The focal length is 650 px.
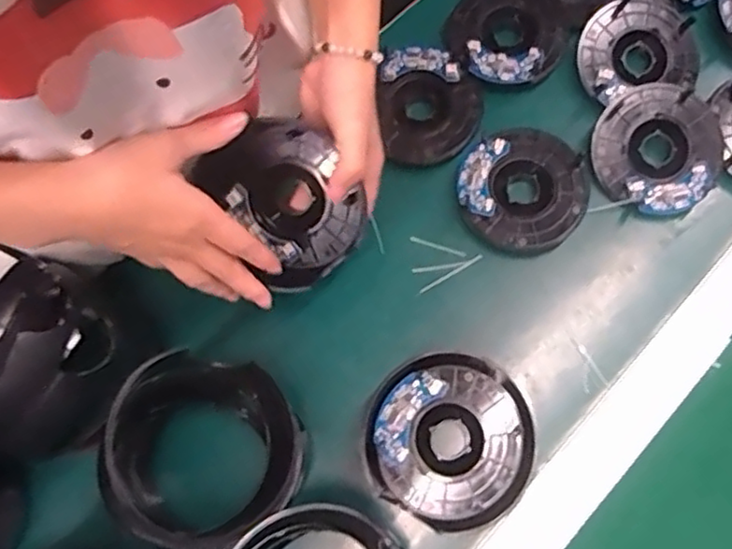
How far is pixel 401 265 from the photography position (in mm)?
510

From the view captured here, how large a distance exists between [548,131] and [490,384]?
0.213m

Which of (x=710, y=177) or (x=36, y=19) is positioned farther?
(x=710, y=177)

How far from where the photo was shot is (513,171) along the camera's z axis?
1.661ft

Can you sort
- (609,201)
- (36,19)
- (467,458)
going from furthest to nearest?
(609,201) > (467,458) > (36,19)

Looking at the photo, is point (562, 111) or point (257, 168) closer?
point (257, 168)

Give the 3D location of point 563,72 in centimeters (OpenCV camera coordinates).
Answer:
(17.0, -17.4, 52.9)

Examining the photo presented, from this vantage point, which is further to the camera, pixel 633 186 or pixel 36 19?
pixel 633 186

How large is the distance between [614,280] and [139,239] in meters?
0.344

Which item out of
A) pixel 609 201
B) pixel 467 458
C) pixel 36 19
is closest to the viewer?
pixel 36 19

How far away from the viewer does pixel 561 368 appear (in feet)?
1.558

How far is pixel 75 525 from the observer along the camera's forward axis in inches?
19.03

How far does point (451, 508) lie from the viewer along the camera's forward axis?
451mm

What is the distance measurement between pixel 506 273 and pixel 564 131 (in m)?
0.129

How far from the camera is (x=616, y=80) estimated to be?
509mm

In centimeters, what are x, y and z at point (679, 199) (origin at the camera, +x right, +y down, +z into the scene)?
(24.9, -5.9, 48.3)

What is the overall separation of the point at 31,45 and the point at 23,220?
0.379 feet

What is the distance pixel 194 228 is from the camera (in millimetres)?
390

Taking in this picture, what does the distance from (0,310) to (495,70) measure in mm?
405

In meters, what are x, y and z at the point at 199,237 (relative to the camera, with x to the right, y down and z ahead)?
(-0.096, -0.023, 0.399)

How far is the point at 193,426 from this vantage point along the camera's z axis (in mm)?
494

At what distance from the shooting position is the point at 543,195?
49.9 centimetres

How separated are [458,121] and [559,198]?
107 mm
